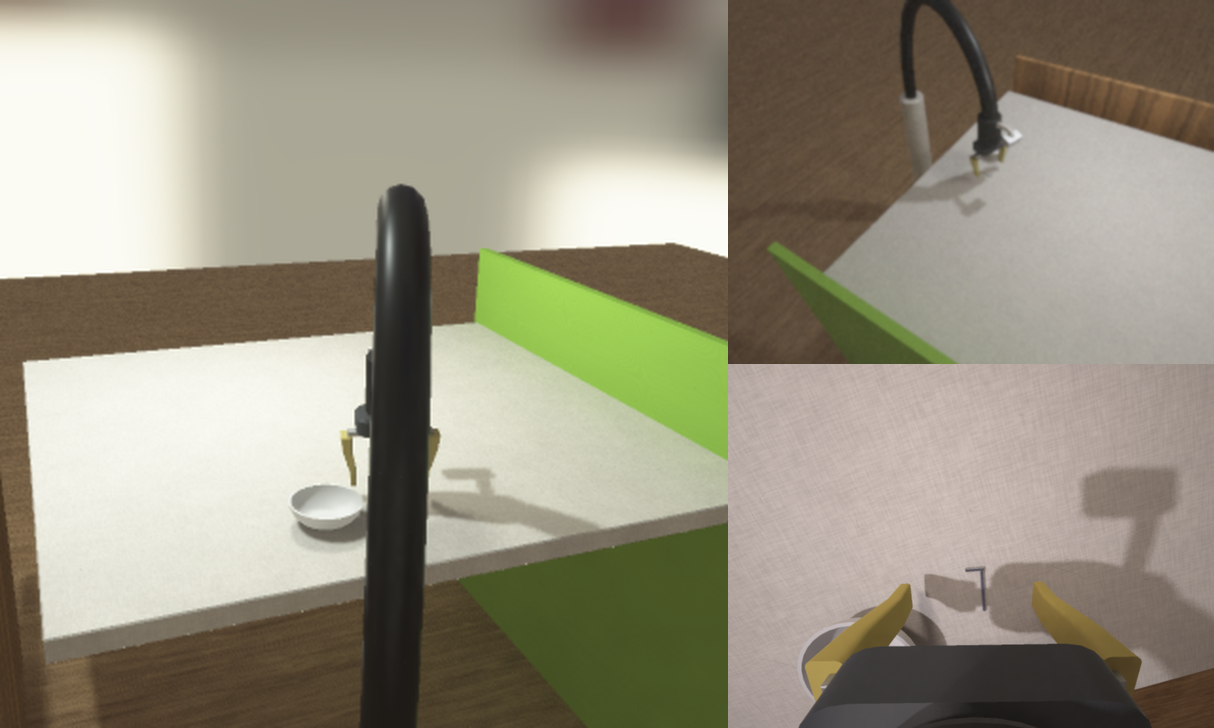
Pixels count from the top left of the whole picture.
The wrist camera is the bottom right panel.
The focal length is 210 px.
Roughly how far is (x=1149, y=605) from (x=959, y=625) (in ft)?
0.56

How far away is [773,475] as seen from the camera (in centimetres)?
15.0

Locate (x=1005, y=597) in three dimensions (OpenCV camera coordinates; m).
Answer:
(0.029, 0.045, 0.180)

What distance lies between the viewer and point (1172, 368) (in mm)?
139

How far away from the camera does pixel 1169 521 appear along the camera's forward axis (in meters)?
0.17

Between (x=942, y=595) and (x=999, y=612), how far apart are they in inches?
2.08

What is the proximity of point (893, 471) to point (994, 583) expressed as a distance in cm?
11.7

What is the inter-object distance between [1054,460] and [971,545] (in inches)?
3.44

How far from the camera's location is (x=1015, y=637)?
7.52 inches

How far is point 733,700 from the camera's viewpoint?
0.20 metres

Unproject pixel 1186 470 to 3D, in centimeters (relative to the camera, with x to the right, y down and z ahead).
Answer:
(16.1, -5.7, 15.7)

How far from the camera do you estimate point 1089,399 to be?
14.3cm

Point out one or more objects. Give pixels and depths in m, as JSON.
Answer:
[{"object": "hex key", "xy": [982, 583], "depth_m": 0.173}]

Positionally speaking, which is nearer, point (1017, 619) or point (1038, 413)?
point (1038, 413)

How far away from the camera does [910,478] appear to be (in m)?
0.15

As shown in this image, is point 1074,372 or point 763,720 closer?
point 1074,372

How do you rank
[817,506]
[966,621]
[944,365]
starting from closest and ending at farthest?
[944,365] → [817,506] → [966,621]

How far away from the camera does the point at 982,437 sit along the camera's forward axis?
0.483 feet
